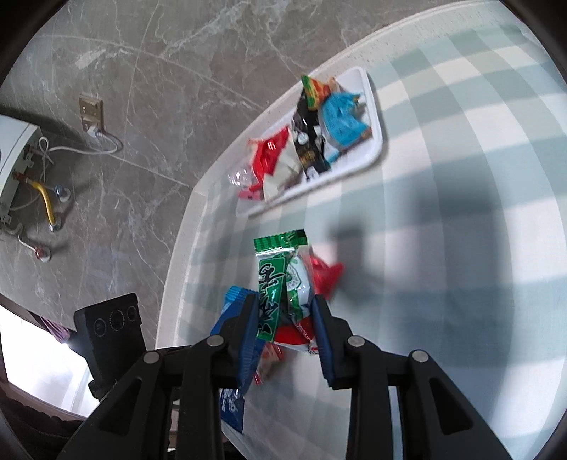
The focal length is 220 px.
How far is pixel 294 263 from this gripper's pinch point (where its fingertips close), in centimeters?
2.6

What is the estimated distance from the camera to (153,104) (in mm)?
352

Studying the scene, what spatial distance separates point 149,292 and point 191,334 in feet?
0.859

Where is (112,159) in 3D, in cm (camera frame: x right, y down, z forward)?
(-60.6, -29.9, 53.9)

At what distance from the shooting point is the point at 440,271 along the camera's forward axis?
128mm

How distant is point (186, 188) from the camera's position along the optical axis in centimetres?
72.4

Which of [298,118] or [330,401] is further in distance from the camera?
[298,118]

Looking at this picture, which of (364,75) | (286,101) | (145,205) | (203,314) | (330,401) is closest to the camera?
(330,401)

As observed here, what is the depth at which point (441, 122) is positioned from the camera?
146mm

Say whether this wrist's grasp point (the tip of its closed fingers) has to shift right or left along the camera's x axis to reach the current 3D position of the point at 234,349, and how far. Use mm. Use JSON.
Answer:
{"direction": "left", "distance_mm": 20}

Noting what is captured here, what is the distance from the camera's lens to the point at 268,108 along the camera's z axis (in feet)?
1.212

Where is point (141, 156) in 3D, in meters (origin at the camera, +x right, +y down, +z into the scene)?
(-0.470, -0.288, 0.556)

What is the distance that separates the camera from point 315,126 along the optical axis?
0.263m

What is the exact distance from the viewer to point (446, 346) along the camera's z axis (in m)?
0.105

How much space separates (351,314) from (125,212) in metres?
0.730

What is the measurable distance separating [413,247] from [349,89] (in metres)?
0.269

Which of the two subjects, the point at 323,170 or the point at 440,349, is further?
the point at 323,170

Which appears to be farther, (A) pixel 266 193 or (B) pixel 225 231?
(B) pixel 225 231

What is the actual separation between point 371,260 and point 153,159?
27.39 inches

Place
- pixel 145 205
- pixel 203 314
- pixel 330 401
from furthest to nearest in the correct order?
1. pixel 145 205
2. pixel 203 314
3. pixel 330 401

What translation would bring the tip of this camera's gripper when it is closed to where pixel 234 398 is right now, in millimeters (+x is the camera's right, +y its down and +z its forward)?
(-42, 91, 13)

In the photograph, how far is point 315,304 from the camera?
0.111 meters

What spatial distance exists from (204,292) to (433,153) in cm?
49.6

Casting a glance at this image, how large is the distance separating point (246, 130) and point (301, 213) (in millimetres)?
286

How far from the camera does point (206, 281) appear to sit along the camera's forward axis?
0.477 meters

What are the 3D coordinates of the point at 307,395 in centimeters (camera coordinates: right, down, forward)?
(2.4, 15.4, 18.1)

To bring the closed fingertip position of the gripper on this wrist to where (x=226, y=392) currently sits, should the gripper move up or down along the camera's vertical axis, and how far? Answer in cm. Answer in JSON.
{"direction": "down", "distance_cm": 8.3}
